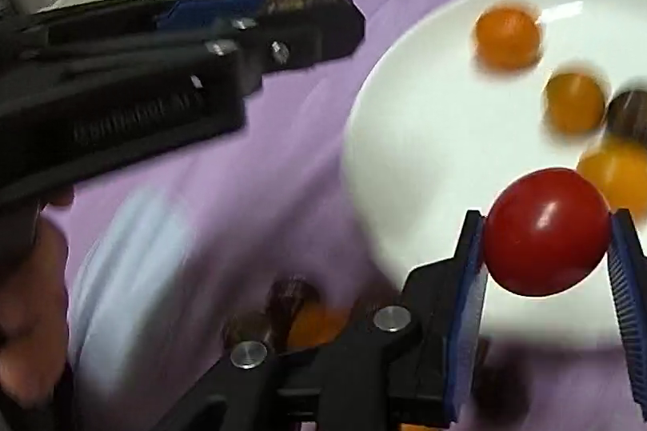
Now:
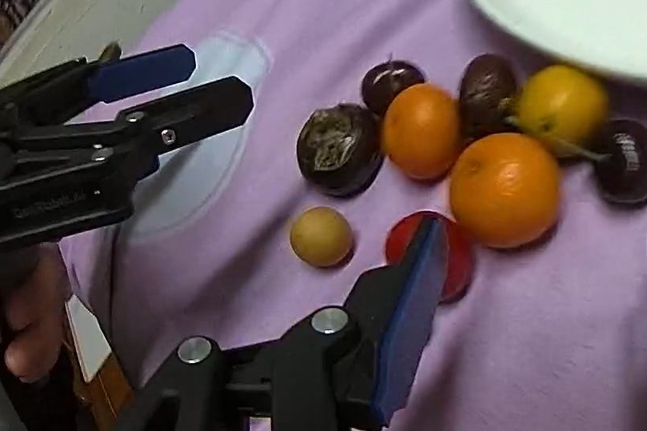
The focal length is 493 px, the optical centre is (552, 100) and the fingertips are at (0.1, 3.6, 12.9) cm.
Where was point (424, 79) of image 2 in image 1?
[321, 296]
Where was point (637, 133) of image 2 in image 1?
[513, 378]
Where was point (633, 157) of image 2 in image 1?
[514, 396]
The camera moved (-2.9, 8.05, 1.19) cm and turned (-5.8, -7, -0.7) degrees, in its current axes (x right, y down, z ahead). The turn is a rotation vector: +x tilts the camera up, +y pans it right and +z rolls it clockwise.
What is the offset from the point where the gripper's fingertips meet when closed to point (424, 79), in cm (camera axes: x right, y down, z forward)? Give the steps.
Match in image 1: (321, 296)
Lens distortion: too large to triangulate
Depth ≈ 22.2 cm
Right of the camera = (x - centre x) · depth / focal length = (424 - 552) · 22.2 / 493 = -5.8 cm
Down from the camera = (y - centre y) · depth / focal length = (79 - 100) · 22.2 / 493 = -0.9 cm
From the fingertips = (right, down, depth) - fingertips = (-5.8, -0.9, 22.2) - (0.1, 3.6, 12.9) = (-5.9, -4.5, 9.3) cm
Is that point where the fingertips would close? no
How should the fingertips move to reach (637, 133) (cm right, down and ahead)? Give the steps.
Match in image 1: (513, 378)
Lens distortion: too large to triangulate
Depth ≈ 17.2 cm
Right of the camera = (x - centre x) · depth / focal length = (637 - 552) · 17.2 / 493 = 3.0 cm
Down from the camera = (y - centre y) · depth / focal length = (133 - 100) · 17.2 / 493 = 1.2 cm
From the fingertips = (right, down, depth) - fingertips = (3.0, 1.2, 17.2) - (0.1, 3.6, 12.9) = (2.9, -2.4, 4.3) cm
Is that point where the fingertips would close? no
